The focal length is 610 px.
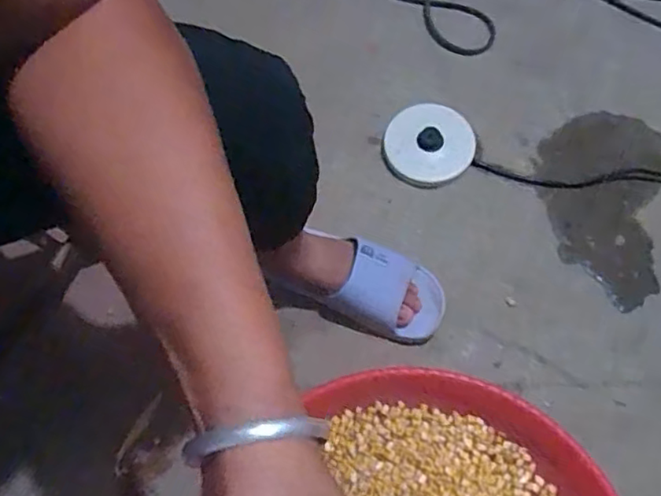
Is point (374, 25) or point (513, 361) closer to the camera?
point (513, 361)

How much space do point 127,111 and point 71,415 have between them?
1.865 ft

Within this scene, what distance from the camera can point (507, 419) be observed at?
2.248 ft

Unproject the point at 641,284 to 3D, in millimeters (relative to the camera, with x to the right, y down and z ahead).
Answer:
(397, 47, 775)

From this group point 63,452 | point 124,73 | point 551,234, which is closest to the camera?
point 124,73

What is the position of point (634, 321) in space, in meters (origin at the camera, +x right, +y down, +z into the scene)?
(0.380, 0.092, 0.759)

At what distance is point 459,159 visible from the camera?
83.0 cm

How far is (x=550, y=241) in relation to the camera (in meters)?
0.80

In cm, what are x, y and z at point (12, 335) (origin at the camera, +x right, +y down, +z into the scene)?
(-37.0, 10.2, 70.7)

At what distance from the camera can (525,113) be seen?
86.5 cm

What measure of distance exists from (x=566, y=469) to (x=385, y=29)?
66.1cm

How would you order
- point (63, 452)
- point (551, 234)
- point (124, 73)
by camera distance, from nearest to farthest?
point (124, 73) < point (63, 452) < point (551, 234)

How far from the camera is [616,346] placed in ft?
2.46

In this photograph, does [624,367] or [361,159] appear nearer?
[624,367]

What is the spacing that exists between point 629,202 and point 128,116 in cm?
74.0

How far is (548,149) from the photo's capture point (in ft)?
2.79

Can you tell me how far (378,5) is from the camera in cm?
95.4

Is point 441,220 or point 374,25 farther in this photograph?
point 374,25

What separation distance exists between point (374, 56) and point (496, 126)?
21.4 cm

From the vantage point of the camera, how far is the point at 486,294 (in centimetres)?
77.5

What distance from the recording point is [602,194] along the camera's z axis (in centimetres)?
82.2

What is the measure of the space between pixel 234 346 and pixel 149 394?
0.53 meters

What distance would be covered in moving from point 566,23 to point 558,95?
0.14m
